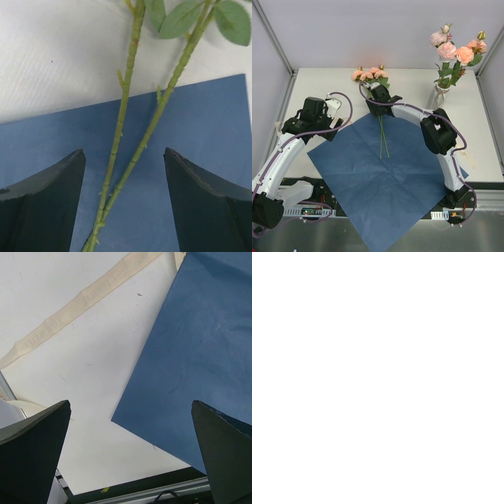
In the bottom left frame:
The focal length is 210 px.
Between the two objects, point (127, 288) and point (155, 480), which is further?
point (155, 480)

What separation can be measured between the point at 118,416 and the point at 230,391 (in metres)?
0.169

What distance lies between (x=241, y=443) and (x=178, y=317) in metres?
0.213

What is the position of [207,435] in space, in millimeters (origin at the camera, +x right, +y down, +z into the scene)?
(47, 33, 113)

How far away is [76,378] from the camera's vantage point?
1.085 ft

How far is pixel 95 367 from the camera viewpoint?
0.316m

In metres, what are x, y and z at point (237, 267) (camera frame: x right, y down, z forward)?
(0.131, -0.129, 0.230)

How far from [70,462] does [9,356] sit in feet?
0.720

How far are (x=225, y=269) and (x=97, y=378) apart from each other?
0.223 metres

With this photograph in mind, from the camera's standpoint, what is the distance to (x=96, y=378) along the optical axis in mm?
320

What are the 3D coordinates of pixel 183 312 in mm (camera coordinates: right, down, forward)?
(73, -84, 259)

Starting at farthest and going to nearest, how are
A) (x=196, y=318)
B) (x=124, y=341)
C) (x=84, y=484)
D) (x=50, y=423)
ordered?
(x=84, y=484)
(x=124, y=341)
(x=196, y=318)
(x=50, y=423)

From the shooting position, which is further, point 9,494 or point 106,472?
point 106,472

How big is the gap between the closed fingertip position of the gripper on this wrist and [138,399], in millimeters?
158

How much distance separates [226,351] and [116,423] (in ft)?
0.633

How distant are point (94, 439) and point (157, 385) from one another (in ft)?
0.488

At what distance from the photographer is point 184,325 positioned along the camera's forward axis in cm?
26.2

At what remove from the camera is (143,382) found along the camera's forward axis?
11.71 inches

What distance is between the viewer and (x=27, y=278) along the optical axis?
312 mm

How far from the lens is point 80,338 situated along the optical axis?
0.312 meters

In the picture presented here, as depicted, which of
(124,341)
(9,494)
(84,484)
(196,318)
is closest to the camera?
(9,494)

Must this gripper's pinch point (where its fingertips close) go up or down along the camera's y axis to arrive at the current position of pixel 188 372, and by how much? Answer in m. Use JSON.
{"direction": "up", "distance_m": 0.029}

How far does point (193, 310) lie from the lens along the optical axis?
255mm

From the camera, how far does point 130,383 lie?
0.305 m

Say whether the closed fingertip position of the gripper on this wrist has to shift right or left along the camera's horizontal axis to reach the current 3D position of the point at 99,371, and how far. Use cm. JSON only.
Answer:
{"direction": "left", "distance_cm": 4.6}

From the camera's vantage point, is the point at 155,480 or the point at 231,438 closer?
the point at 231,438

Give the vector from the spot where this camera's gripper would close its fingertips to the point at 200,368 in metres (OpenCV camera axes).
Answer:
(0.095, -0.034, 0.120)
